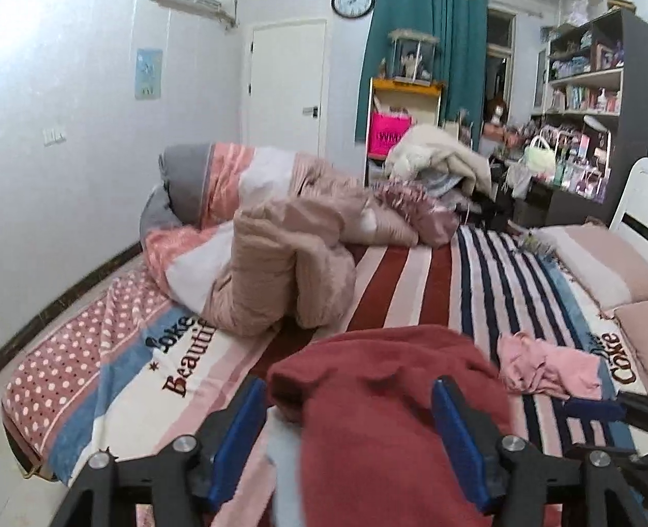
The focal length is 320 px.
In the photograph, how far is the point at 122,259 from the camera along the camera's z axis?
6.618 feet

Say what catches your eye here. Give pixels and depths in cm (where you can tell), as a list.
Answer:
- bundled pink quilt (284,269): 53.0 cm
- dark red knit garment (392,445)
- small pink garment (547,368): 51.8 cm

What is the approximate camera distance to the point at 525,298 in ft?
2.787

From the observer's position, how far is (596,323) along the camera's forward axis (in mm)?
710

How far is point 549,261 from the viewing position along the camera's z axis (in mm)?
1099

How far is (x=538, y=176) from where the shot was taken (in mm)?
1481

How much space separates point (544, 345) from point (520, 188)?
1.440 m

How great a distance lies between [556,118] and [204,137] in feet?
10.163

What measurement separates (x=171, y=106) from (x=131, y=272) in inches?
78.12

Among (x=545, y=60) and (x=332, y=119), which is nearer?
(x=545, y=60)

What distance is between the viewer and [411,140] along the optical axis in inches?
71.54

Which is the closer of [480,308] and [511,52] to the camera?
[480,308]

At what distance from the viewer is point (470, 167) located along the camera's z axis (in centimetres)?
175.2

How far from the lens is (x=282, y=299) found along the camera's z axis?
0.568m

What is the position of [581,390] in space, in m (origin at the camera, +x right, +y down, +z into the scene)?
(0.542, 0.253, 0.465)

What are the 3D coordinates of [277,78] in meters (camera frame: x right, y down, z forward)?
(-0.519, -1.962, 2.928)

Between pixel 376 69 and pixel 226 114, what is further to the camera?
pixel 226 114

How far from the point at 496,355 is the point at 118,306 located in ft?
3.058
